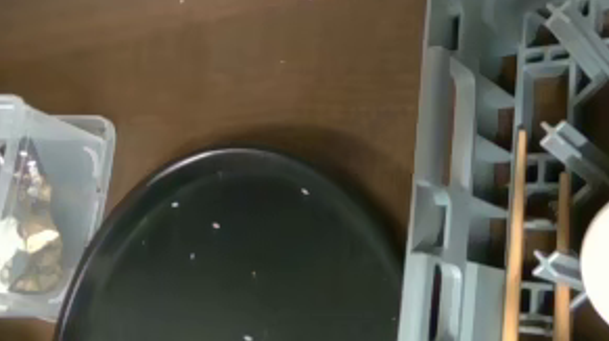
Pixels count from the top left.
1. Check: the spot at pixel (216, 199) nearer than 70 centimetres to camera? Format: JSON
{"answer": true}
2. Check: the spot at pixel (308, 199) nearer than 110 centimetres to camera? Format: JSON
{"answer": true}
3. Check: the spot at pixel (549, 316) nearer than 80 centimetres to camera? Format: JSON
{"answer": true}
4. Check: the spot at pixel (337, 107) nearer than 80 centimetres to camera? Format: JSON
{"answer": true}
5. Check: the spot at pixel (331, 216) nearer than 20 centimetres to camera? Format: JSON
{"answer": false}
6. Check: the spot at pixel (283, 214) nearer than 20 centimetres to camera? Format: JSON
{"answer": false}
7. Find the distance between the spot at pixel (137, 237) and the camera. Use centimeters. A rough figure will do. Format: JSON
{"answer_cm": 57}
8. Could you work out the distance between the spot at pixel (308, 199) and the spot at pixel (549, 316), in centimeters? A rough figure will do. Format: JSON
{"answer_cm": 18}
